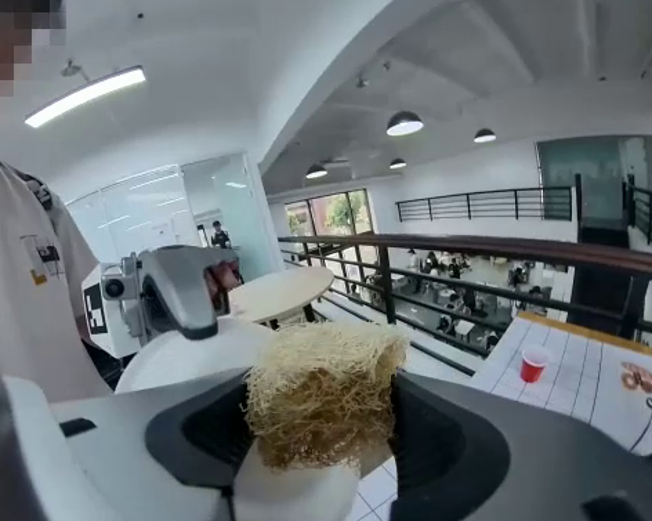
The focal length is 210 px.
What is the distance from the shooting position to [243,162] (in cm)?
273.9

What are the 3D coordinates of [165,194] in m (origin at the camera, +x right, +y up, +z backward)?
(-2.103, 0.896, -2.302)

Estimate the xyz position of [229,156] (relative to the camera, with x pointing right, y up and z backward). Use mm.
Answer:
(-1347, 1476, -2662)

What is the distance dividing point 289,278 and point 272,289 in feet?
0.69

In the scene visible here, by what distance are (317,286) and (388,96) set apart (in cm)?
427.4

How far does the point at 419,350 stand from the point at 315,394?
147.9cm

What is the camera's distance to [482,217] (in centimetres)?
506.2

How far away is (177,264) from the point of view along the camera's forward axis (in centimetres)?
13.3

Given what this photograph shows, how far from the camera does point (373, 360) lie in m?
0.07

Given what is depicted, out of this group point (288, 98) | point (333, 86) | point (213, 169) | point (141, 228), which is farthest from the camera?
point (213, 169)

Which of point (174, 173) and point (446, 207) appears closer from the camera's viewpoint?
point (174, 173)

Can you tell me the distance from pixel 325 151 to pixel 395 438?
613.1 cm

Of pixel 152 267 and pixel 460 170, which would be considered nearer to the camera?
pixel 152 267

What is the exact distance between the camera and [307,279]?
5.084ft

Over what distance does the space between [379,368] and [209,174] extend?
11.894 feet

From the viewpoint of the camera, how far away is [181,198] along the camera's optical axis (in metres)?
2.40

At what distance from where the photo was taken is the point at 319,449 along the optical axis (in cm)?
6.9

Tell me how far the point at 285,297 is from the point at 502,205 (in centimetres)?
612.2

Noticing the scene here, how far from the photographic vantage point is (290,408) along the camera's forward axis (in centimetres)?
6.7

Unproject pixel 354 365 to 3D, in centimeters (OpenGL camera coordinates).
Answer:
(1.0, -3.8, -6.9)

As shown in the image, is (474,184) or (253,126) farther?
(474,184)

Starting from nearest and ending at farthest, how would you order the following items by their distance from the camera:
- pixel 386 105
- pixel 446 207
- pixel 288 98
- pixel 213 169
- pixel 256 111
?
pixel 288 98, pixel 256 111, pixel 213 169, pixel 386 105, pixel 446 207

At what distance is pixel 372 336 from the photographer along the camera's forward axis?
81 millimetres
